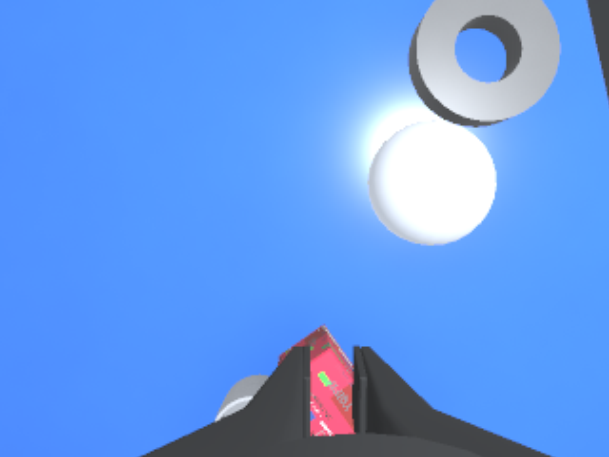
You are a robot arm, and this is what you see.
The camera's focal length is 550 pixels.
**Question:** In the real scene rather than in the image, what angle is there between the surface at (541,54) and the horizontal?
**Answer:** 0 deg.

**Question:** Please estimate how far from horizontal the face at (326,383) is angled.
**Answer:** 0 deg.

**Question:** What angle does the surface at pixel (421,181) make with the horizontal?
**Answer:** 21 deg.

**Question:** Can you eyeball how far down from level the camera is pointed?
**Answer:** 88 deg.

